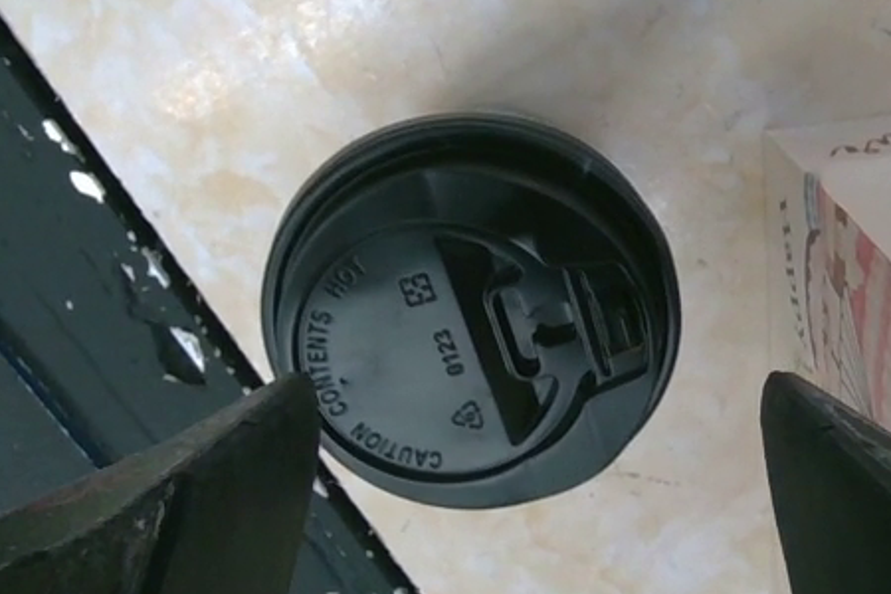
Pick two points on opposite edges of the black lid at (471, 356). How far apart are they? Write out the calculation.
True span: about 8.4 cm
Edge pixels: (471, 115), (471, 505)
Span in the image = 505 - 115 = 390 px
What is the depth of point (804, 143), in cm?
24.9
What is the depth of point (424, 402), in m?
0.177
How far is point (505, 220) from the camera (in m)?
0.162
